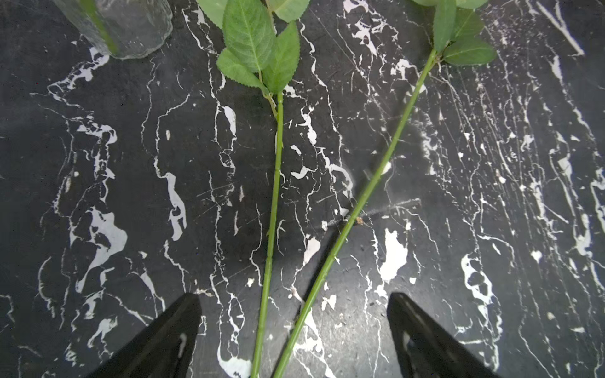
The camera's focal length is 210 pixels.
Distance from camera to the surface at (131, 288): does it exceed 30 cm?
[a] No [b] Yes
a
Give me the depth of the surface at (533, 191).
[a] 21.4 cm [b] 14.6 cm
a
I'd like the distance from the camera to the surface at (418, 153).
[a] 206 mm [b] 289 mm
a
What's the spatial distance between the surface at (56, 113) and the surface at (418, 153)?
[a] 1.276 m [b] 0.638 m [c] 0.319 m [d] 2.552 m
c
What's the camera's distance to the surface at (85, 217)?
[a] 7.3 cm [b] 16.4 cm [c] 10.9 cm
b
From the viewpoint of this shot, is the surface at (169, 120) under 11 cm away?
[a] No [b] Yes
a
